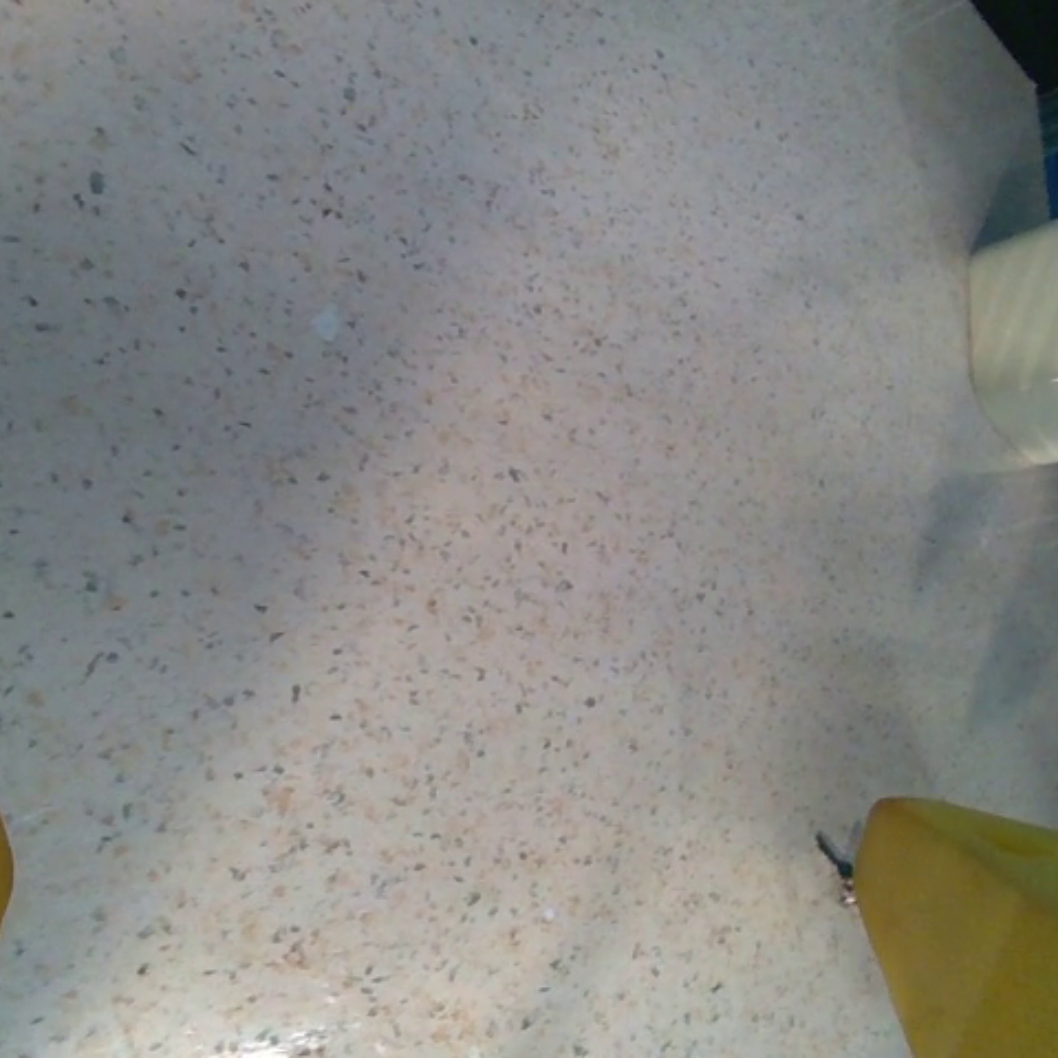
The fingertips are 105 mm off the floor.
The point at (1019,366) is 24 mm above the floor.
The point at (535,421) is 0 mm above the floor.
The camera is 182 mm above the floor.
